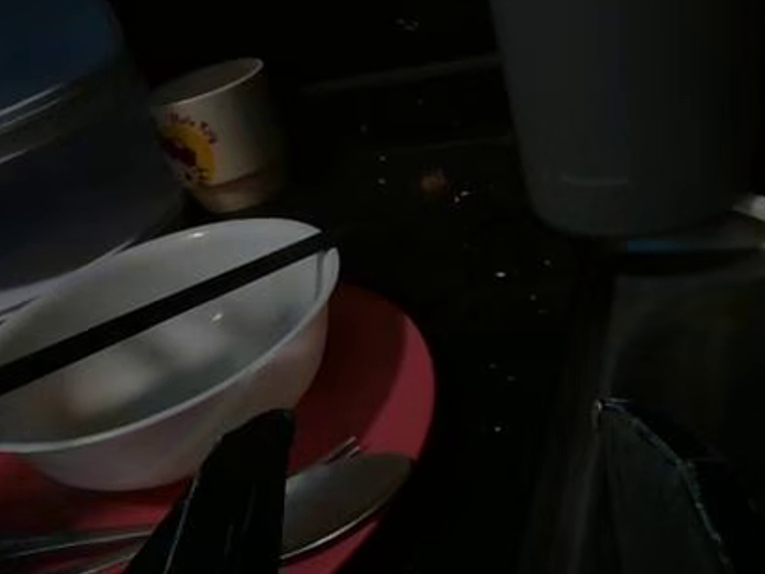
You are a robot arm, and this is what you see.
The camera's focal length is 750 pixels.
Question: Which vertical direction in the image is the bowl at pixel (221, 350) from the small printed cup? Answer up or down.
Answer: Down.

Question: In which horizontal direction must the small printed cup be translated to be centred in the frame?
Answer: Right.

Question: Is the small printed cup wider than a width of 160 millimetres? (Y/N)
Answer: N.

Question: State which way the bowl at pixel (221, 350) must move sideways for it to be horizontally centred in the photo.
Answer: Right.

